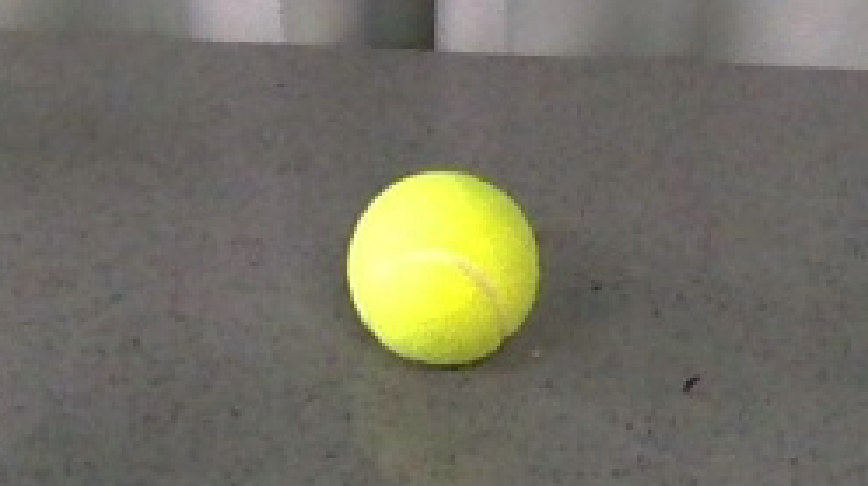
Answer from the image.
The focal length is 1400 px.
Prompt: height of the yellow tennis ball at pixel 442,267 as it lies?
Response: Approx. 62 millimeters

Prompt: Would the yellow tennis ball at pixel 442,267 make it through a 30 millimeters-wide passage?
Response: No

